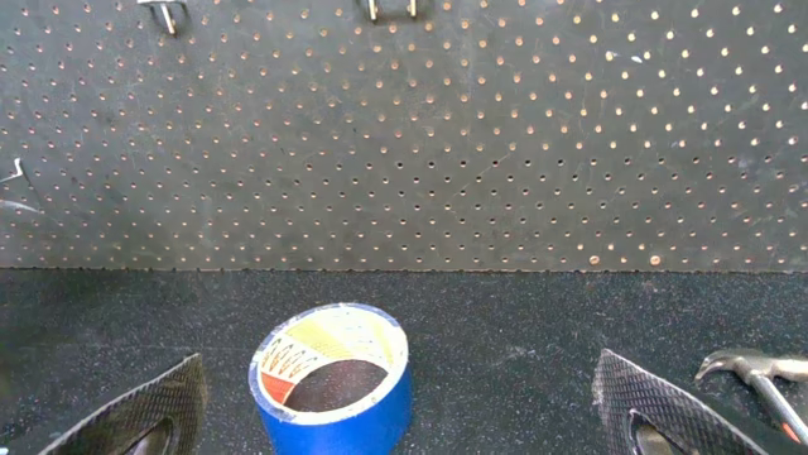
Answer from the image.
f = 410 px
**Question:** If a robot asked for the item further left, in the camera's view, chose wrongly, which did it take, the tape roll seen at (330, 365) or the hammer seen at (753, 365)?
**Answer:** the hammer

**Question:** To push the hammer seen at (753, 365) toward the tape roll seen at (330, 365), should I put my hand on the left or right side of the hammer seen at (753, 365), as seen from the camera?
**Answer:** right

